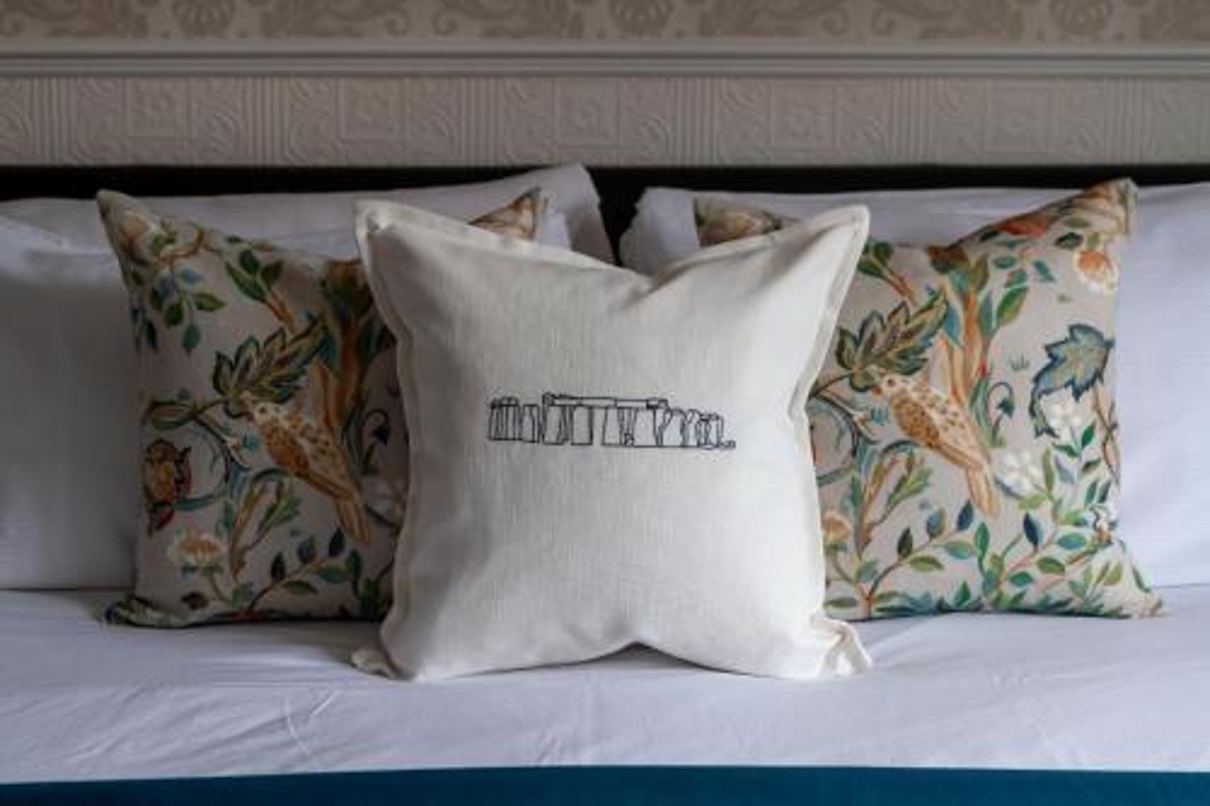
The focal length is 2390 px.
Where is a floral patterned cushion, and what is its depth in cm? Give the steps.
Pixel: (976, 419)
Opposite edges: (971, 235), (976, 608)
Size in pixels = √((976 - 971)² + (608 - 235)²) = 373 px
Physical size ≈ 38.5 cm
Distance = focal length · physical size / size in pixels = 2390 · 38.5 / 373 = 246.7 cm
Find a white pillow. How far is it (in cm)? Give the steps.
Pixel: (608, 448)
Opposite edges: (361, 250), (865, 657)
Size in pixels = √((865 - 361)² + (657 - 250)²) = 648 px
Physical size ≈ 61.8 cm
Distance = focal length · physical size / size in pixels = 2390 · 61.8 / 648 = 227.9 cm
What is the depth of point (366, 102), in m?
3.123
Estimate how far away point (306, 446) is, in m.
2.448
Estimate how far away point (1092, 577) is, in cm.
245.1
